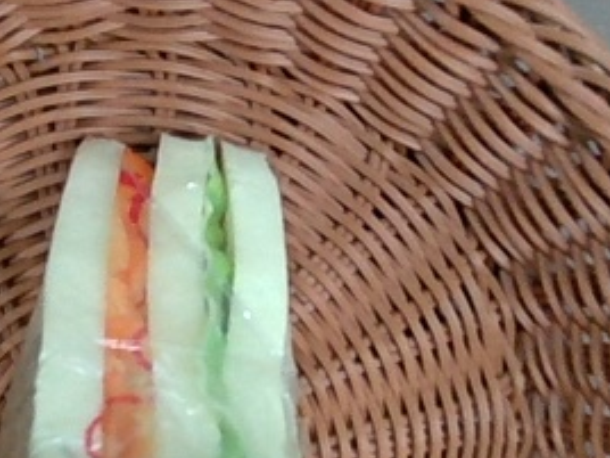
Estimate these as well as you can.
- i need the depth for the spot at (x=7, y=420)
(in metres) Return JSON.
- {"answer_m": 0.198}
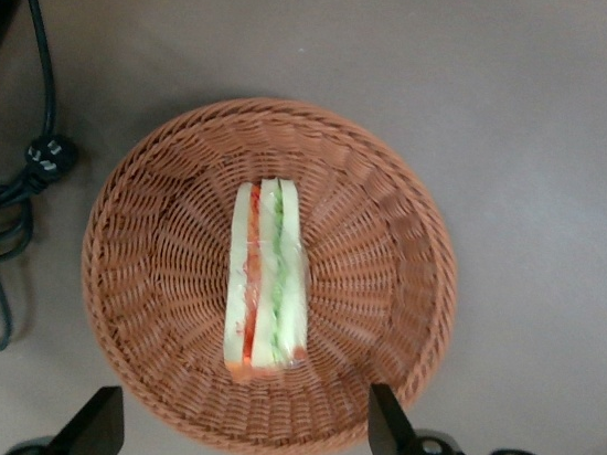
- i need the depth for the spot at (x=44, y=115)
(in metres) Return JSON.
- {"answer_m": 0.375}
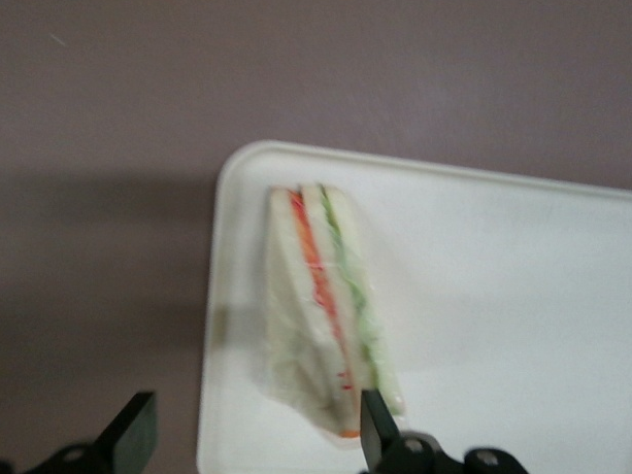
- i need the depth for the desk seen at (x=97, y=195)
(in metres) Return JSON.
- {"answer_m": 0.260}
